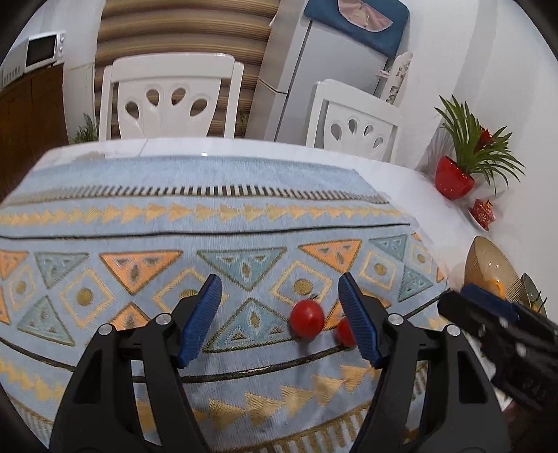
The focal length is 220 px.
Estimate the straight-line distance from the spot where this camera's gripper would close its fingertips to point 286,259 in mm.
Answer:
76

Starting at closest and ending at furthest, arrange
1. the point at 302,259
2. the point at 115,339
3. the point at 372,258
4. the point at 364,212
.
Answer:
the point at 115,339 < the point at 302,259 < the point at 372,258 < the point at 364,212

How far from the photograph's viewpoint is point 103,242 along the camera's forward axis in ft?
0.51

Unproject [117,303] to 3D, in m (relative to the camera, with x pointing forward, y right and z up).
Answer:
(0.128, -0.129, -0.064)

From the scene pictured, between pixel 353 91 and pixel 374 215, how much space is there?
0.42 metres

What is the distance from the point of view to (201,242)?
192 mm

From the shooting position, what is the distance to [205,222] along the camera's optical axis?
210mm

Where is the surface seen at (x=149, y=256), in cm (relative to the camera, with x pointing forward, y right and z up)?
(16.5, -11.4, -3.0)

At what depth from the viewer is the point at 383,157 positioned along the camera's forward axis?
66.4cm

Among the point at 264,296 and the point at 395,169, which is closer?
the point at 264,296

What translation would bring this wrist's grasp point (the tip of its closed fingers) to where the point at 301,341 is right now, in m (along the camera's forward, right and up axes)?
(0.024, 0.018, -0.061)

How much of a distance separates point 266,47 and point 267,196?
134.1cm

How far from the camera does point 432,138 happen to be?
0.56m

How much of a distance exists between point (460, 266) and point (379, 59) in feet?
3.46

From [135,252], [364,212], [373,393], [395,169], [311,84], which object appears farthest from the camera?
[311,84]

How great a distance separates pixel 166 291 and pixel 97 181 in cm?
20.0

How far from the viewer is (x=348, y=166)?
1.479ft

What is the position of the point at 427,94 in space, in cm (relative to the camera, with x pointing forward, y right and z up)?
(52.6, 53.2, 46.1)

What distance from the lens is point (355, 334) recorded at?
3.29 inches

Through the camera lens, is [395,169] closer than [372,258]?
No

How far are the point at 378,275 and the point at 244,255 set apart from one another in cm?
14.9

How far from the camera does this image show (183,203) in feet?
0.71

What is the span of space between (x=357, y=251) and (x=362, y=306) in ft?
0.53

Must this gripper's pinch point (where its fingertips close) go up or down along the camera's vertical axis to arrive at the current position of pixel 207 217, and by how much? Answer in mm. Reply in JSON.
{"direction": "up", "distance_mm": 41}

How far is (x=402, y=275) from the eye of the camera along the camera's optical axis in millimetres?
230

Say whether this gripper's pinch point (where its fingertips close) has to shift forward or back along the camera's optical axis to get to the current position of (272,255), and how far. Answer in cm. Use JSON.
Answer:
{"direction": "forward", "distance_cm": 7.5}

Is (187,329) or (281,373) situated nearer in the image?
(187,329)
